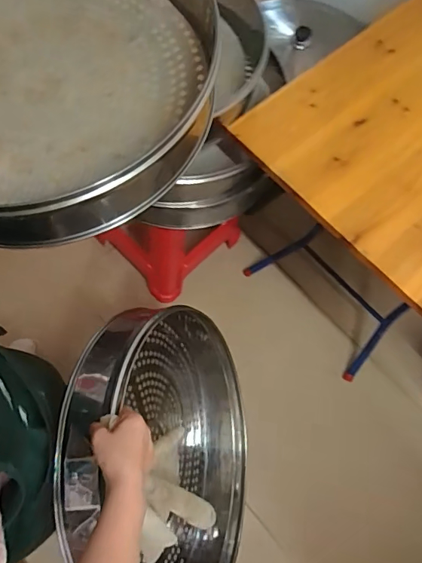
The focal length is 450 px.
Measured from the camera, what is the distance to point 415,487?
1413 mm

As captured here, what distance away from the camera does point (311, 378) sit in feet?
5.08

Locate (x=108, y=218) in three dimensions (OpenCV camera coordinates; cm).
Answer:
(-13.3, -8.1, 55.6)

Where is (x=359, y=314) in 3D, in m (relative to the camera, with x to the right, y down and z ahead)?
(0.476, 0.104, 1.567)

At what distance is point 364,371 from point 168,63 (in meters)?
1.22

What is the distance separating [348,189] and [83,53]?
546mm

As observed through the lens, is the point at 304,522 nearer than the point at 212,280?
Yes

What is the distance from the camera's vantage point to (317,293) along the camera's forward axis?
1.62m

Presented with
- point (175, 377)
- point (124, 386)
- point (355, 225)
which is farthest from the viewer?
point (175, 377)

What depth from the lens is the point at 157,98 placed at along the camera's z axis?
644 mm

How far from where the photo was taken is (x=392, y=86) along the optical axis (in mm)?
1000

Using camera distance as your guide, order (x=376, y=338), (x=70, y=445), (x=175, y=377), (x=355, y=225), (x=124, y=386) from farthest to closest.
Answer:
(x=376, y=338) > (x=175, y=377) > (x=355, y=225) > (x=124, y=386) > (x=70, y=445)

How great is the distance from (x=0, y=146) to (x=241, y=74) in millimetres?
620

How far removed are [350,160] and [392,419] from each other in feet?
3.06

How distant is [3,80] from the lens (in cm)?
62.5

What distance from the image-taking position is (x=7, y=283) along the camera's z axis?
4.726 ft

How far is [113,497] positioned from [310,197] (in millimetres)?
644

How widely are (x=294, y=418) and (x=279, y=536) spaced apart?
0.33 meters

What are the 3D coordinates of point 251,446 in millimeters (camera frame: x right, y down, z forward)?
(113, 507, 1442)

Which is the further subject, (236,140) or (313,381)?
(313,381)

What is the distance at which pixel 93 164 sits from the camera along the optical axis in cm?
59.0

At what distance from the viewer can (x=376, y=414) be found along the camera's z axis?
151.2 cm

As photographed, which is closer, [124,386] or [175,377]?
[124,386]
